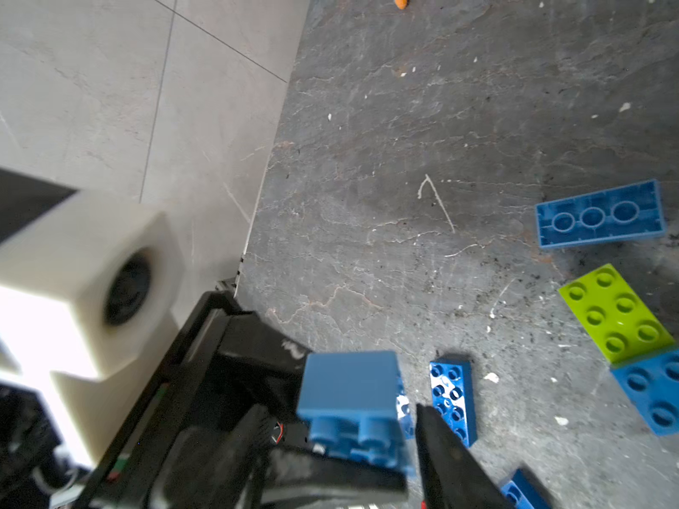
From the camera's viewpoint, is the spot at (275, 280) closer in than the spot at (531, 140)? No.
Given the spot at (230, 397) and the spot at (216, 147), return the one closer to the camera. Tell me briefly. The spot at (230, 397) is closer to the camera.
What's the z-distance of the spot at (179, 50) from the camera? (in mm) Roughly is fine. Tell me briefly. Roughly 506 millimetres from the viewpoint.
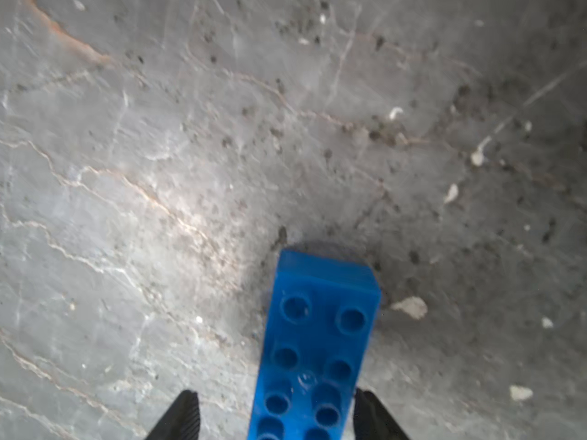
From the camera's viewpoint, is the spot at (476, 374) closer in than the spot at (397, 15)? No.
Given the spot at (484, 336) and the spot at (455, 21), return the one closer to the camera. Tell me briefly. The spot at (455, 21) is closer to the camera.
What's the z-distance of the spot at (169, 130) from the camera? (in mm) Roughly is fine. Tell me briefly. Roughly 100 millimetres from the viewpoint.
